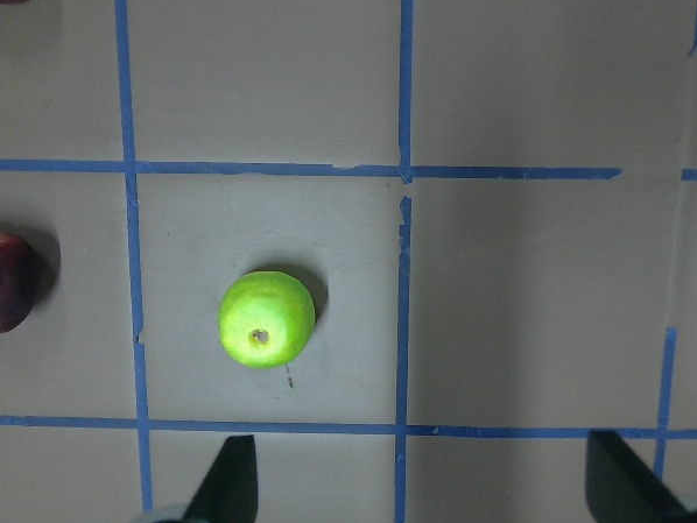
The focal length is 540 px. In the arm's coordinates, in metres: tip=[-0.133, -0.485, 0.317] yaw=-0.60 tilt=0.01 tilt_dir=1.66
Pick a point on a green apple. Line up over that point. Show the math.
Green apple: at (265, 315)
Going straight down, the gripper lands at: (395, 277)
Gap right in the image ≈ -0.103 m
Gap up in the image ≈ -0.017 m
Image right, in the arm's axes = (cos(yaw), sin(yaw)) = (cos(-0.60), sin(-0.60)) = (0.825, -0.565)
Image up, in the arm's axes = (-sin(yaw), cos(yaw)) = (0.565, 0.825)
Move = gap right * image right + gap up * image up = -0.103 * (0.825, -0.565) + (-0.017) * (0.565, 0.825) = (-0.095, 0.044) m
Goal = tip + move = (-0.133, -0.485) + (-0.095, 0.044) = (-0.228, -0.441) m
Distance to move = sqrt((-0.095)^2 + 0.044^2) = 0.105 m
Lined up before the move (within 0.02 m)? 0.105 >= 0.02, so no
